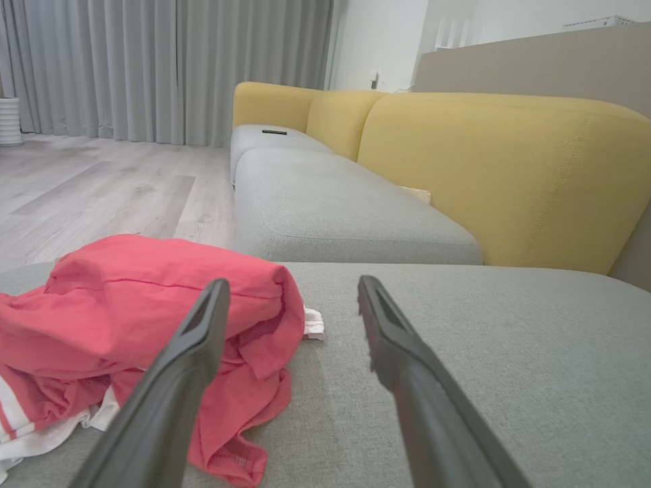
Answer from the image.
Is a yellow backrest in the frame? True or false?
true
Does this frame include the garment? True or false?
true
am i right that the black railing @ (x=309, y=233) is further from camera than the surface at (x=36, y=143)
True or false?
not found
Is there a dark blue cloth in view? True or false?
false
